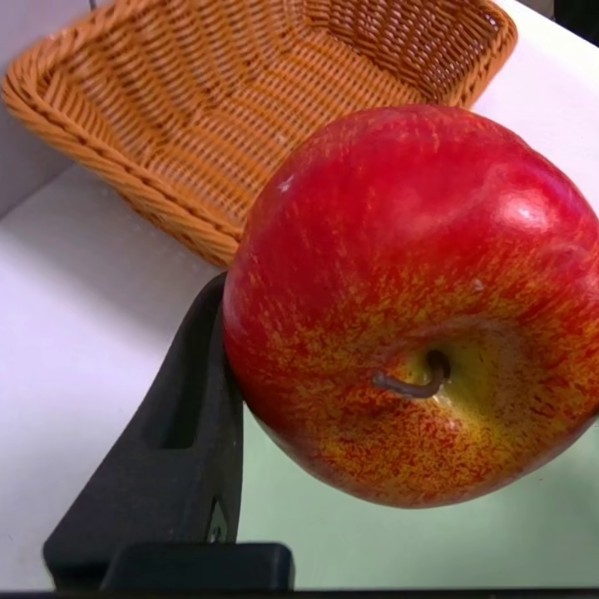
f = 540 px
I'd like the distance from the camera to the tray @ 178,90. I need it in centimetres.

35.5 centimetres.

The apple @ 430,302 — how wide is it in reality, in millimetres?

72 millimetres.

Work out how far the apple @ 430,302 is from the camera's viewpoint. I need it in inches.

3.1 inches.

